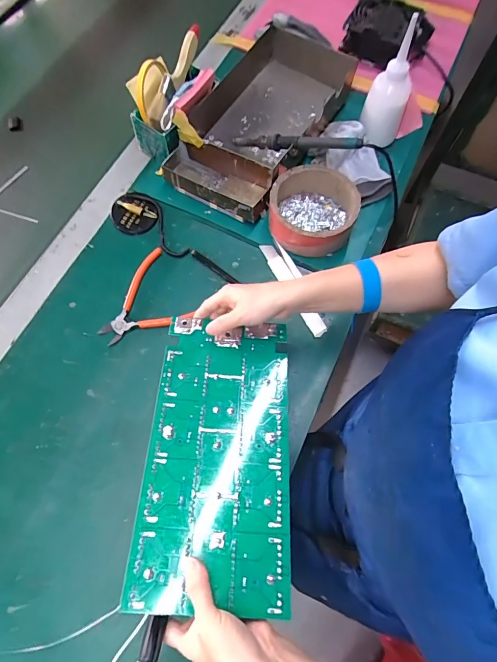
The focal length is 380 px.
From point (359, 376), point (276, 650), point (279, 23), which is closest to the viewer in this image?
point (276, 650)

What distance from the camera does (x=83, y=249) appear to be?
0.546m

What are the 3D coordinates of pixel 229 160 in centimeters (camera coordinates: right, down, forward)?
(-2.8, -24.7, 54.4)

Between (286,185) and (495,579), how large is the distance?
1.669 ft

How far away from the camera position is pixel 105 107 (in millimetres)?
635

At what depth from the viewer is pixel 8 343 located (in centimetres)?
49.5

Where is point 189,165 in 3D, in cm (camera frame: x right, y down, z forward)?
(-9.1, -25.8, 58.6)

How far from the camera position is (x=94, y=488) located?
0.433 metres

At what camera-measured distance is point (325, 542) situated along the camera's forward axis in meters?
0.418

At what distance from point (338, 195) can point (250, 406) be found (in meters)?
0.351

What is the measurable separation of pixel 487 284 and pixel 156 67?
52.4cm

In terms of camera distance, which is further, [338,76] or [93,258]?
[338,76]

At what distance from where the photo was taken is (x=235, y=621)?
0.297 metres

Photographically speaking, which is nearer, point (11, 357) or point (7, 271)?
point (11, 357)

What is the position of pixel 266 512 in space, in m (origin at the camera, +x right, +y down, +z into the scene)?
(0.017, 0.168, 0.349)

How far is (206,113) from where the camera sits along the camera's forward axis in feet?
2.659

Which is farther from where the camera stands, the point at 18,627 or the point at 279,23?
the point at 279,23

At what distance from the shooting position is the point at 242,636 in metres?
0.289

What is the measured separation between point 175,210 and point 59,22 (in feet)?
2.170

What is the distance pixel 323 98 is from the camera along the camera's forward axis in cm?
64.6

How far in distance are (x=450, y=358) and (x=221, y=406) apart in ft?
0.778

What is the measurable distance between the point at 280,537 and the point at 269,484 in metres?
0.046

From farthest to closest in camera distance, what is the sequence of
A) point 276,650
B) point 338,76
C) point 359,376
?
point 359,376, point 338,76, point 276,650
